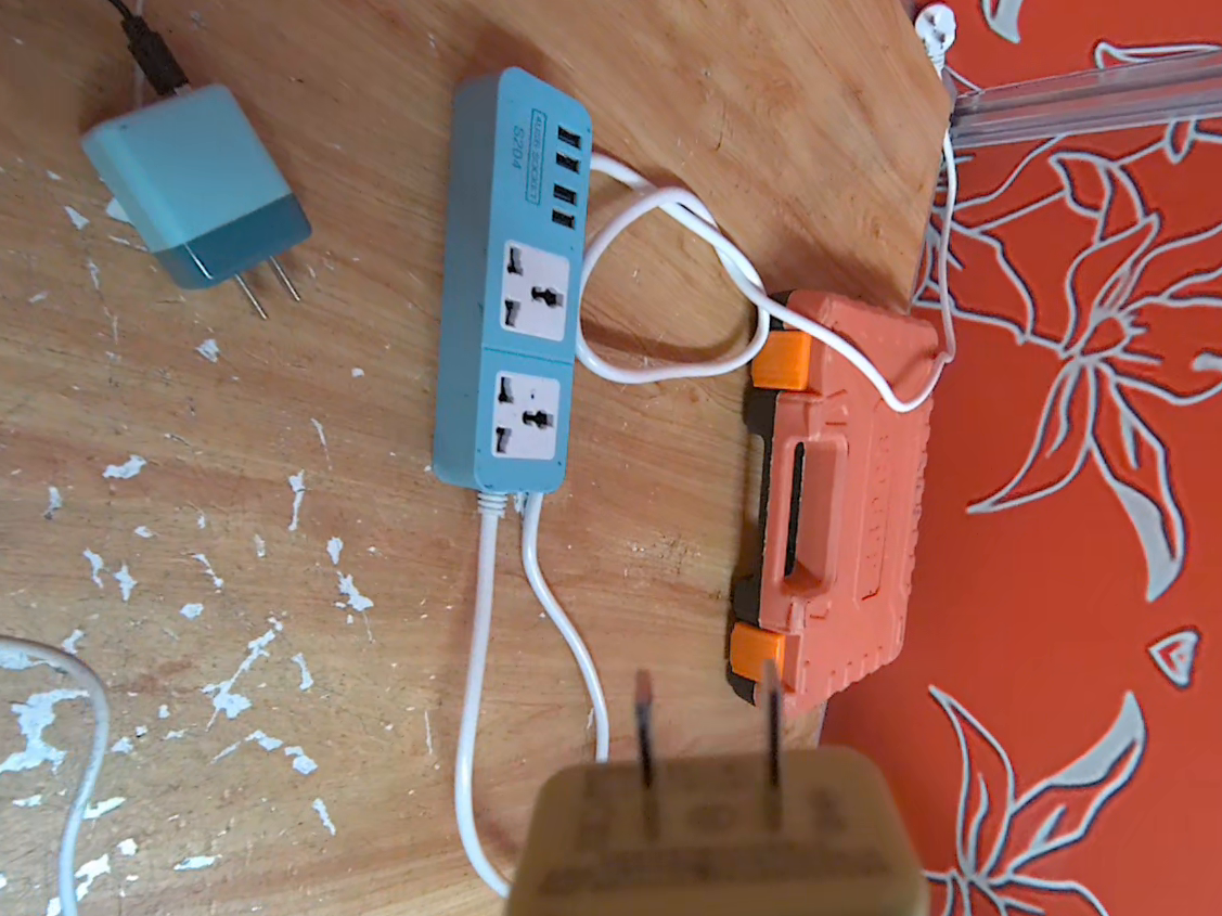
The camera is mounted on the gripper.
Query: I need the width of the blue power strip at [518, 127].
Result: 5.8 centimetres
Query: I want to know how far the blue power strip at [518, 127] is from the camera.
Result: 29.1 centimetres
